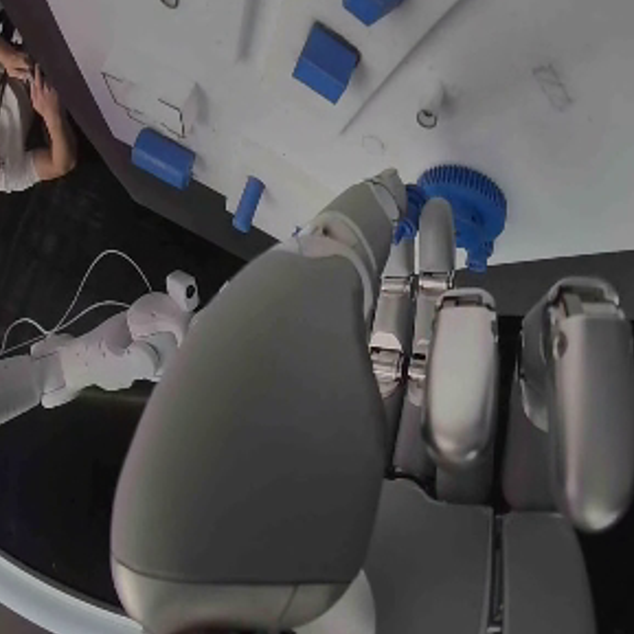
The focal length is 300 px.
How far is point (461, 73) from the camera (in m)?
0.102
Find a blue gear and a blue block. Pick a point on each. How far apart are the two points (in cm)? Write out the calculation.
Blue gear: pixel (481, 211), depth: about 15.5 cm
Blue block: pixel (327, 60), depth: about 10.2 cm
Gap across the image: about 9.4 cm
Depth gap = 15.5 - 10.2 = 5.3 cm
Distance = sqrt(gap across the image^2 + depth gap^2) = sqrt(9.4^2 + 5.3^2) = 10.8 cm
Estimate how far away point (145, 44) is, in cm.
13.9
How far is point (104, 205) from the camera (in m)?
1.104
